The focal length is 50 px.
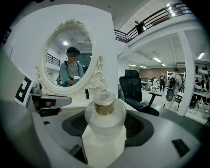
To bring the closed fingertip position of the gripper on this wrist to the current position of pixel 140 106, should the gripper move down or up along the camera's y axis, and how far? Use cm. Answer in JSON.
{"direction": "down", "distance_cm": 15.2}

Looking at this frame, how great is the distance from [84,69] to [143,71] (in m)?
5.742

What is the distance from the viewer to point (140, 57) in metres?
2.806

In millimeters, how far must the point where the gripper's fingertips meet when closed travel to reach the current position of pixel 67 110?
288

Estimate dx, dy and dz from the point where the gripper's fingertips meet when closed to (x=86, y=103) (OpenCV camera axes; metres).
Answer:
(-0.113, 0.063, 0.182)

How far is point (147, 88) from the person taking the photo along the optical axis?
3682mm

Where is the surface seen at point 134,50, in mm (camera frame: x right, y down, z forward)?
(1495, -1768, 2074)

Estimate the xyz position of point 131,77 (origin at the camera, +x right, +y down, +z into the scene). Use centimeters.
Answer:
(48.4, -14.7, 87.8)

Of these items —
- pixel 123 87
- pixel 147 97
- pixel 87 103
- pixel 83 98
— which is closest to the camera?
pixel 87 103

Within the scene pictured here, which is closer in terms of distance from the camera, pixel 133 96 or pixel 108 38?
pixel 108 38

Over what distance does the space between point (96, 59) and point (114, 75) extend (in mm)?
225

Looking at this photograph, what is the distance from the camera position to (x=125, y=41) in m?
2.099

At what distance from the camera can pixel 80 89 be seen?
0.355m

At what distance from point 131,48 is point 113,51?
2524 millimetres

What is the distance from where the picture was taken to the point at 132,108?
0.336m

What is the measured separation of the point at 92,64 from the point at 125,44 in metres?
2.888

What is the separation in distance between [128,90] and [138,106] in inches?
18.73

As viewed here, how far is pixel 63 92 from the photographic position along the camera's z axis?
0.308m

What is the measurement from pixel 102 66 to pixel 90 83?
0.554 ft

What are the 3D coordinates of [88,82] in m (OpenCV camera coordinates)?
(-0.129, -0.016, 0.368)

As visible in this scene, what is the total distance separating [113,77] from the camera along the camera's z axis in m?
0.460

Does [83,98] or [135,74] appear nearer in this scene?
[83,98]

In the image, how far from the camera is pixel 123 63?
3.458 m

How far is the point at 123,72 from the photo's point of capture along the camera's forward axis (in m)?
3.501

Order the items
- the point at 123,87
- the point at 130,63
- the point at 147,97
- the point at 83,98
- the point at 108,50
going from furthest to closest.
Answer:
the point at 130,63
the point at 147,97
the point at 123,87
the point at 108,50
the point at 83,98

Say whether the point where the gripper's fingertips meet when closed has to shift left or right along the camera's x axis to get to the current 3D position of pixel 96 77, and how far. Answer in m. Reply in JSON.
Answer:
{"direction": "left", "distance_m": 0.063}

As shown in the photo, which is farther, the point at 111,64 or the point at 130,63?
the point at 130,63
